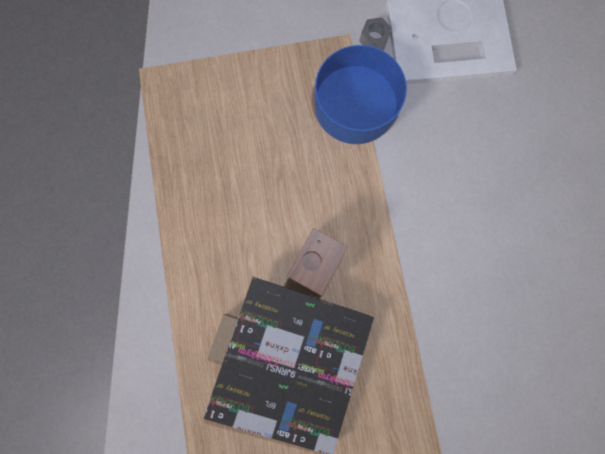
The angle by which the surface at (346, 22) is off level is 0°.
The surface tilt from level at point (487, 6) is 0°.
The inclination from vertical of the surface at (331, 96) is 90°.
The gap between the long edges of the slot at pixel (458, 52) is 3 centimeters.
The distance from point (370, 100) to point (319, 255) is 24 centimeters.
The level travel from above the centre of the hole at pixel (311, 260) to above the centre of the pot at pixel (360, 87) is 24 centimeters.
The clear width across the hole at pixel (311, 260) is 2 centimeters.
